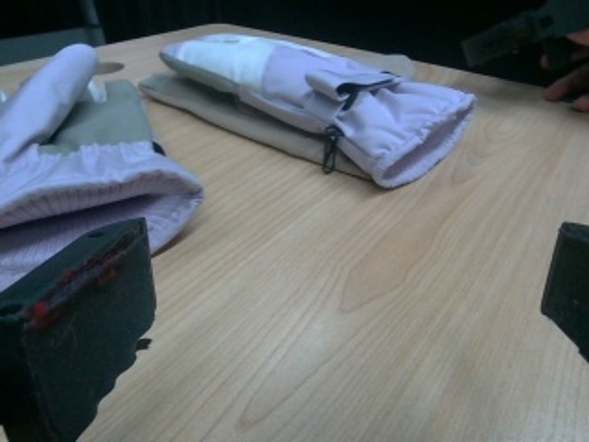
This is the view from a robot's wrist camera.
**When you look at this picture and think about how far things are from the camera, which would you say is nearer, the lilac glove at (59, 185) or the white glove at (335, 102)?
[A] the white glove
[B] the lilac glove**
[B]

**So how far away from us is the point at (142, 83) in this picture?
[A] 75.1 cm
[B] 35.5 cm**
[B]

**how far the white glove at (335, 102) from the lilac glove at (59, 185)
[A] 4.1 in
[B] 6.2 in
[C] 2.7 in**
[B]

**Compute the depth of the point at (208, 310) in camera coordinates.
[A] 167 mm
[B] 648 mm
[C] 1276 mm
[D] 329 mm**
[A]

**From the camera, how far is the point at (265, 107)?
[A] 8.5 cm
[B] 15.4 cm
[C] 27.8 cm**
[C]

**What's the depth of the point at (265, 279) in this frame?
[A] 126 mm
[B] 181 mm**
[B]

